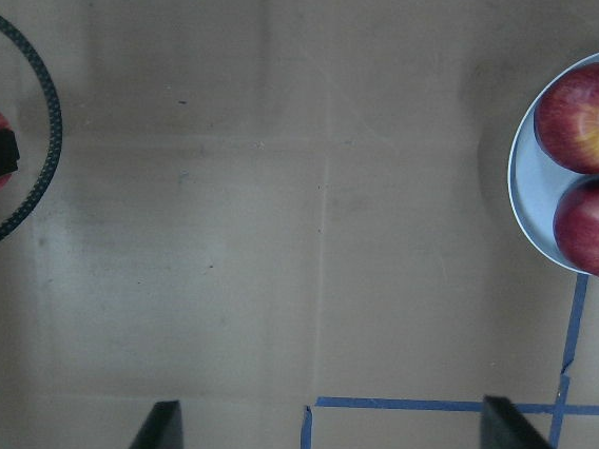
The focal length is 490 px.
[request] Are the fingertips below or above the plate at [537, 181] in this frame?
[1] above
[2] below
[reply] [2]
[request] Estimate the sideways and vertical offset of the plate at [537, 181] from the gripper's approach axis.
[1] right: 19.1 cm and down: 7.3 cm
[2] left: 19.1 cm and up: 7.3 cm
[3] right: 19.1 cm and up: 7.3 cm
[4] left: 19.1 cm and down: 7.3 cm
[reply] [3]
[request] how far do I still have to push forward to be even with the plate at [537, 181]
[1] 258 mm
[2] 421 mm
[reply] [1]
